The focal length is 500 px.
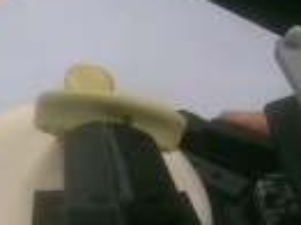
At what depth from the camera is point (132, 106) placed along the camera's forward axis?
0.11 metres

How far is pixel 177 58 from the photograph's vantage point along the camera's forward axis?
17.13 inches

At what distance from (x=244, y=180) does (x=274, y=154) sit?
0.01 m

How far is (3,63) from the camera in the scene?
0.36m

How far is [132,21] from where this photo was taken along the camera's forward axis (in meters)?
0.46

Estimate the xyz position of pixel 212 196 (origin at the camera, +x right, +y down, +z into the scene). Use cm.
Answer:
(2.2, 3.1, 18.7)

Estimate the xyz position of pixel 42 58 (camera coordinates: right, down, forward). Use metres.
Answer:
(-0.083, -0.042, 0.378)

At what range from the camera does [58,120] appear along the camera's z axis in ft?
0.37

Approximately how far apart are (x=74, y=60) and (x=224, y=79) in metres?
0.13

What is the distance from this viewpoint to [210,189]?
0.19 metres

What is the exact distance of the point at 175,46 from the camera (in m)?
0.45

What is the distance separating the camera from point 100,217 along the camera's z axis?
0.08 m

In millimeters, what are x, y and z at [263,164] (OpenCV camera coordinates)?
(40, 19, 194)

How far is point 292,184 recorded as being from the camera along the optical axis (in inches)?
4.95
